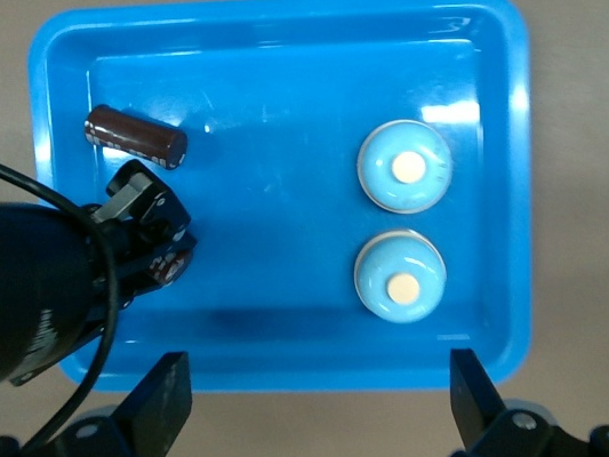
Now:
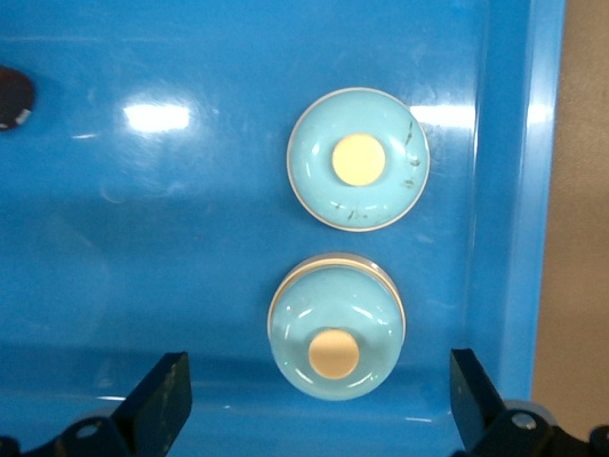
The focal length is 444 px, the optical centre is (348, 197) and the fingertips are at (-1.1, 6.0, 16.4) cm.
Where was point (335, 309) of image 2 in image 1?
[401, 262]
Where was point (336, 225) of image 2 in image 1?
[396, 210]
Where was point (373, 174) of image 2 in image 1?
[418, 175]
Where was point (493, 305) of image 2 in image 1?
[501, 255]
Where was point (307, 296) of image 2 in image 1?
[382, 256]
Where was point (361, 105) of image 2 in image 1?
[405, 133]
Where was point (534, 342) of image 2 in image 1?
[530, 286]
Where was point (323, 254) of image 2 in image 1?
[386, 230]
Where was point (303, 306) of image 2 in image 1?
[380, 262]
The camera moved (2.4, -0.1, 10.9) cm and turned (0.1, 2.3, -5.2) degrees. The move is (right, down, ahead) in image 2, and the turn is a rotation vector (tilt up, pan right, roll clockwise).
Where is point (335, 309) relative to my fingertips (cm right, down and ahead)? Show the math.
Match in image 1: (401, 262)
Lens distortion: small
With the camera's turn undone = (401, 262) rotated by (-0.1, -2.3, 5.2) degrees = (377, 266)
Shift in y = 266 - 309 = -43 px
Pixels from centre = 266 - 197 = 69 px
Depth = (focal length * move down - pixels from centre * move ahead) / shift = (444 * (-0.1) - 69 * 10.9) / (-43) = (-44.4 - 752.1) / (-43) = -796.5 / (-43) = 18.5 cm
Right of the camera = (x - centre x) * depth / focal length = (335 - 348) * 18.5 / 444 = -0.5 cm
Down from the camera = (y - centre y) * depth / focal length = (309 - 197) * 18.5 / 444 = 4.7 cm
Offset = (right, down, depth) - fingertips = (-0.5, 4.7, 18.5) - (-1.1, 6.0, 16.4) = (0.6, -1.3, 2.1) cm
Between the fingers? no
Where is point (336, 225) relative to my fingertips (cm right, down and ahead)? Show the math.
Match in image 1: (396, 210)
Lens distortion: small
With the camera's turn undone = (396, 210) rotated by (-0.1, -2.3, 5.2) degrees = (377, 214)
Shift in x = 377 - 336 = 41 px
Pixels from centre = 377 - 348 = 29 px
Depth = (focal length * move right - pixels from centre * move ahead) / shift = (444 * 2.4 - 29 * 10.9) / 41 = (1065.6 - 316.1) / 41 = 749.5 / 41 = 18.3 cm
Right of the camera = (x - centre x) * depth / focal length = (336 - 348) * 18.3 / 444 = -0.5 cm
Down from the camera = (y - centre y) * depth / focal length = (225 - 197) * 18.3 / 444 = 1.2 cm
Offset = (right, down, depth) - fingertips = (-0.5, 1.2, 18.3) - (-1.1, 6.0, 16.4) = (0.6, -4.8, 1.9) cm
Between the fingers? no
